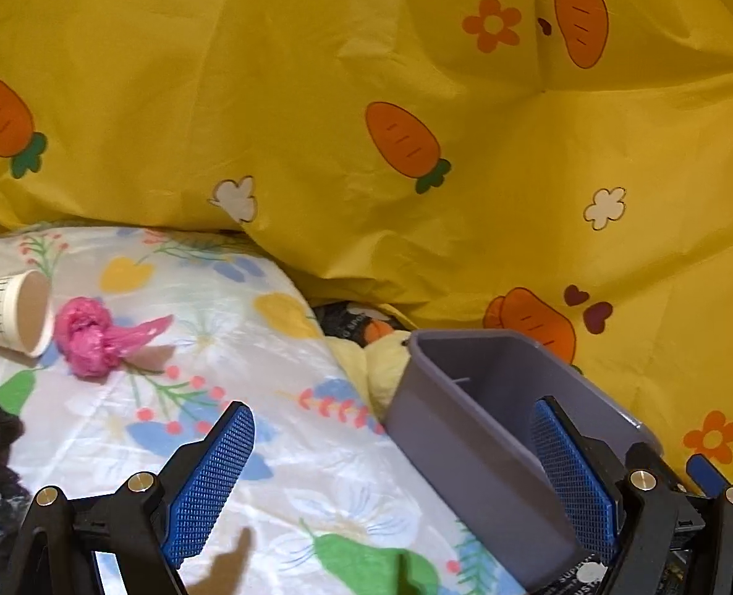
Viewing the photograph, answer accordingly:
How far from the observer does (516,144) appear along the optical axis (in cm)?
52.2

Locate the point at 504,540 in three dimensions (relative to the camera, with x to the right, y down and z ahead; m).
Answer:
(0.093, 0.168, 0.208)

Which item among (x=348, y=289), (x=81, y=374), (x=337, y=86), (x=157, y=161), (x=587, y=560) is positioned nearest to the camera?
(x=587, y=560)

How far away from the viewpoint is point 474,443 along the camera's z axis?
0.234 meters

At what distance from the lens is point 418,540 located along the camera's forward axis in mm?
214

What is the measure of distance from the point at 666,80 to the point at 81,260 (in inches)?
29.30

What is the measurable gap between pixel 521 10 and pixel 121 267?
581 mm

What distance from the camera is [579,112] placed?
446 mm

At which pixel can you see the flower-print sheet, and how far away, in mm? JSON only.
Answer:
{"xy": [298, 468], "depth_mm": 242}

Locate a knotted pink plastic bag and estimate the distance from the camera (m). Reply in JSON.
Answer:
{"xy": [93, 335], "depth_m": 0.222}

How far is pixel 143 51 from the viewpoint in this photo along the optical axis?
0.829 feet

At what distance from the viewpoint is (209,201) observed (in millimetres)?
377

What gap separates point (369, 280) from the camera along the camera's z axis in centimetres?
58.6

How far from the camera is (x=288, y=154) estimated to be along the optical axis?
425 mm

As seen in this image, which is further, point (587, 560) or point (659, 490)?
point (587, 560)

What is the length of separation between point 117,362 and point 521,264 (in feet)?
1.700

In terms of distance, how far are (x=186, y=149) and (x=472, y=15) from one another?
0.391 metres

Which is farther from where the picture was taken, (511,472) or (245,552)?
(511,472)

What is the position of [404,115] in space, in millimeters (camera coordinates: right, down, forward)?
(49, -250, 473)
